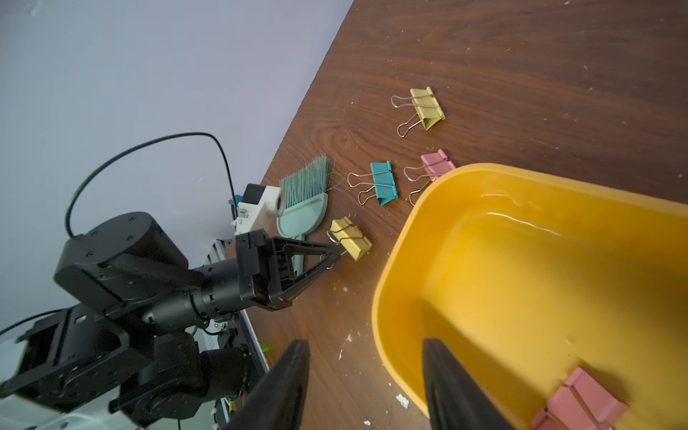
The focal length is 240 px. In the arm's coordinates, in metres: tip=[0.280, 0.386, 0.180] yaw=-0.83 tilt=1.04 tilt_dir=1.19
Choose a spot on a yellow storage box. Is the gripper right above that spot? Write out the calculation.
Yellow storage box: pixel (520, 278)
Spot straight below the gripper: (462, 345)
Error right in the picture ≈ 0.054 m
Error up in the picture ≈ 0.048 m
Picture right, in the arm's axes = (cos(yaw), sin(yaw)) = (cos(-0.83), sin(-0.83)) = (0.675, -0.738)
Picture up, in the arm's axes = (-sin(yaw), cos(yaw)) = (0.738, 0.675)
Move = error right × picture right + error up × picture up = 0.054 × (0.675, -0.738) + 0.048 × (0.738, 0.675) = (0.072, -0.007) m
New position = tip + move = (0.280, 0.386) + (0.072, -0.007) = (0.352, 0.379) m
Distance to move = √(0.072² + (-0.007)²) = 0.072 m
Lined up (within 0.02 m)? 0.072 ≥ 0.02, so no
